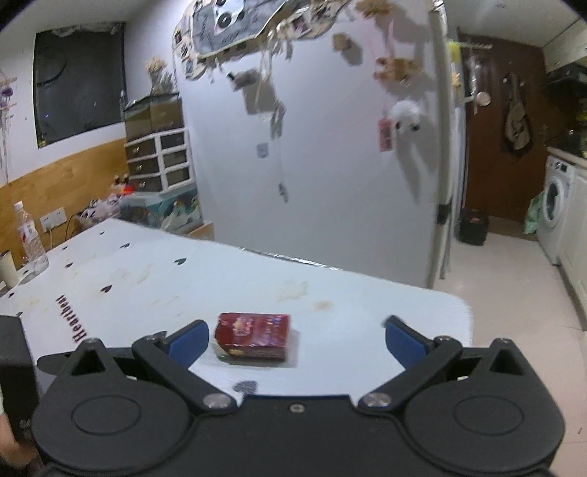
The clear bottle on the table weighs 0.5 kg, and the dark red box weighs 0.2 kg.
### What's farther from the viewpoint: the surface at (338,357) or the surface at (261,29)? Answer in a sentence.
The surface at (261,29) is further away.

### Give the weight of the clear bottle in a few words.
0.5 kg

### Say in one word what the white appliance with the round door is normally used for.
washing

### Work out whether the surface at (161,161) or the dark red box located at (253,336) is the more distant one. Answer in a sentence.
It would be the surface at (161,161).

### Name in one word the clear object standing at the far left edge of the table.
bottle

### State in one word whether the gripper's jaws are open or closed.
open

